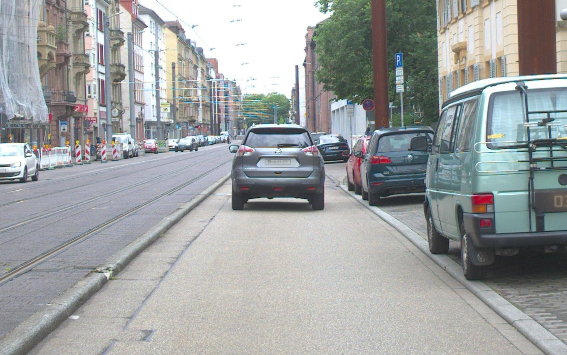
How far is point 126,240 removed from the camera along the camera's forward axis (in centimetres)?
1824

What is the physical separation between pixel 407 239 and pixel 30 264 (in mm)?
6522

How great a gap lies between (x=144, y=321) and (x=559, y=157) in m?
4.35

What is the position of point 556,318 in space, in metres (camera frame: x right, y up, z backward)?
(2.26, -1.16, -11.41)

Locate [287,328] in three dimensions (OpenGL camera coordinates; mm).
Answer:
(34, -1184, -10926)

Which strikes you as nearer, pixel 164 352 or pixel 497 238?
pixel 164 352

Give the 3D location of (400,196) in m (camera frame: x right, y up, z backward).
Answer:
(2.44, -0.38, -28.82)

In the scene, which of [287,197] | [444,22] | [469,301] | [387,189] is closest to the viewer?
[469,301]

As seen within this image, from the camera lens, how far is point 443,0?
198ft

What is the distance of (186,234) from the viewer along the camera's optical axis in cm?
2056

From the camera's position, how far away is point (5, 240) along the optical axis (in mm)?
18760

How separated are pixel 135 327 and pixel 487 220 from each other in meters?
3.79

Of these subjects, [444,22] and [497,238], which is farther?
[444,22]

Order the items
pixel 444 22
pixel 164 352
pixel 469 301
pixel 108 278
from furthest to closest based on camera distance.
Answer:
pixel 444 22
pixel 108 278
pixel 469 301
pixel 164 352

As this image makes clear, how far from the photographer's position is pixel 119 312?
467 inches

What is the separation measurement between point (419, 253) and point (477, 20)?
99.9 ft

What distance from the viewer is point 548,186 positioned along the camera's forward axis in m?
13.0

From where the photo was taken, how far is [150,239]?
18304mm

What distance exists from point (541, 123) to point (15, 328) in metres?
5.50

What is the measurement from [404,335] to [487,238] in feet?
9.12

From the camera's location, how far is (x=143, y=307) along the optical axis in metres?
12.2

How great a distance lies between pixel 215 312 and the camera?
38.6 feet
